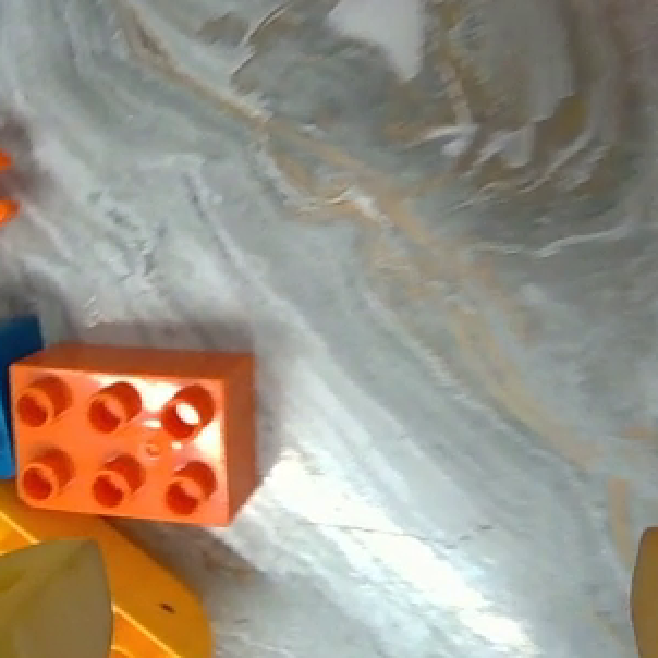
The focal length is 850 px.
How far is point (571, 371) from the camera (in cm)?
17.3
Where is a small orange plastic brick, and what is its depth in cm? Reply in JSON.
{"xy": [129, 432], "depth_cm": 17.3}
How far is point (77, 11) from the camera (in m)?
0.183
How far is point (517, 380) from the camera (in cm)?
17.6
